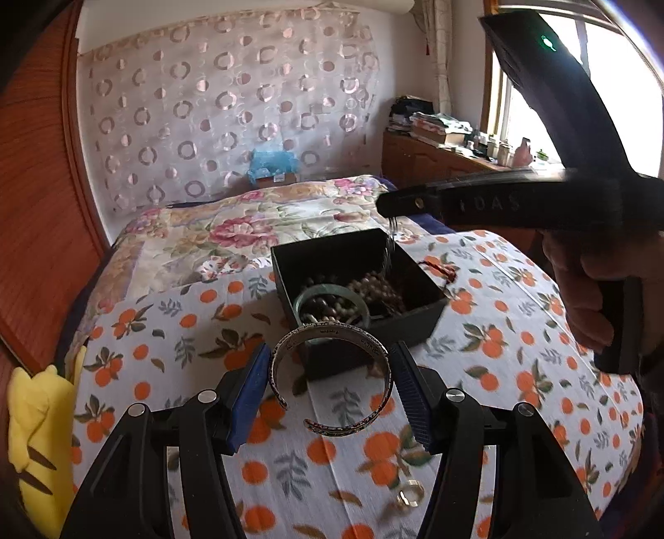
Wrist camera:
[request] How far into the scene is point [274, 106], counting from the camera? I need it in centimetres. Round it. Leave out the unit.
[reply] 155
[request] Compute the norm of the vector from point [312, 479] to point [274, 106]. I need it in centimetres. Round it. Leave out the unit.
[reply] 207
[request] what depth is point [469, 184] at
I need it in centimetres. Round it. Leave out the unit.
[reply] 8
[request] Which is the far one, point [312, 479] or point [422, 375]?
[reply] point [312, 479]
[request] Point [255, 455] — depth? I need it in centimetres. Round it. Leave out the unit.
[reply] 15
